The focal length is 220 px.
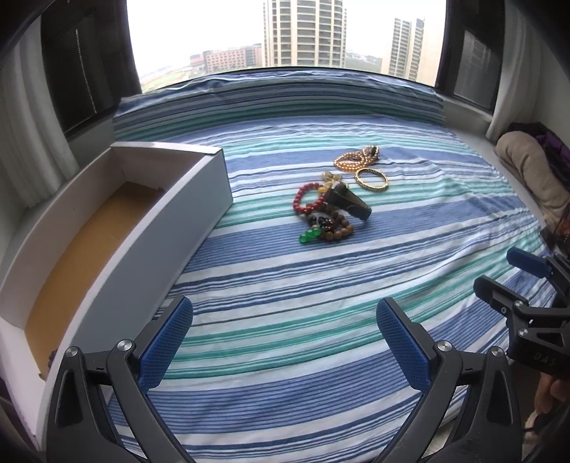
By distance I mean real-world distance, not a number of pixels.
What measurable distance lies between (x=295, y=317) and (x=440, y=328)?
190mm

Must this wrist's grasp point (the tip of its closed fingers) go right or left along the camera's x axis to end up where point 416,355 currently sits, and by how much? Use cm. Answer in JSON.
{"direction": "right", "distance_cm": 5.3}

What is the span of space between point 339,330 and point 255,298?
0.340ft

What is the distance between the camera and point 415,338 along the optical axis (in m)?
0.07

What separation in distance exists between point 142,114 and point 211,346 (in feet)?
2.15

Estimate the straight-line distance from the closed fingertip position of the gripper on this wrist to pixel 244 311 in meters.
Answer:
0.13

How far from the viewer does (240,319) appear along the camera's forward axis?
23.4 cm

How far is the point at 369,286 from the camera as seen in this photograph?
257 millimetres

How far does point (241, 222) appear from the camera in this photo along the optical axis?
327 mm

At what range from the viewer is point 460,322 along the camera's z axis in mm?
210

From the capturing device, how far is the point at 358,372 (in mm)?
191

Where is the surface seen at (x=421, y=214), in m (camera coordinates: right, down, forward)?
(0.244, -0.038, 0.335)

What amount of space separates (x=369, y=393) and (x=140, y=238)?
11.18 inches

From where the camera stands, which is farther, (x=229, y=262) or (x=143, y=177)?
(x=143, y=177)

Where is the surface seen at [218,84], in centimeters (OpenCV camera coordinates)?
(-18.5, -43.2, 50.2)

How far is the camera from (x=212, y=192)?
0.29 meters

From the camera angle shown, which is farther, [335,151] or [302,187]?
[335,151]

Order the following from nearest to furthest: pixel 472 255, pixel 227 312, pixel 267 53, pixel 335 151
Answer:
pixel 227 312 < pixel 472 255 < pixel 335 151 < pixel 267 53

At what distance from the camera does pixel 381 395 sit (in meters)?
0.17

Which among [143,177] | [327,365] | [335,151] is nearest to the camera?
[327,365]

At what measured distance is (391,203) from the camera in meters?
0.35

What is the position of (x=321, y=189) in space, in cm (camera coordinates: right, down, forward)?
(6.2, -7.6, 35.5)

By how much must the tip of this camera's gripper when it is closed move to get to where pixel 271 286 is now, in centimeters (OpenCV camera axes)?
(-1.4, 2.7, 13.0)

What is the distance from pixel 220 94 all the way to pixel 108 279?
22.45 inches

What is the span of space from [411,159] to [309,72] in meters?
0.40

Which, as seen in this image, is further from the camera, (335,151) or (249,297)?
(335,151)

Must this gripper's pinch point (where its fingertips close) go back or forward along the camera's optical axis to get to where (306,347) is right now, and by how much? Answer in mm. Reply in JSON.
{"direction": "forward", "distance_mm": 83}
